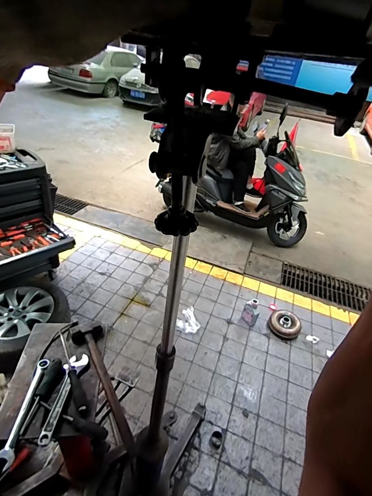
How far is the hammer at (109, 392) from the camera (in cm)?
81.6
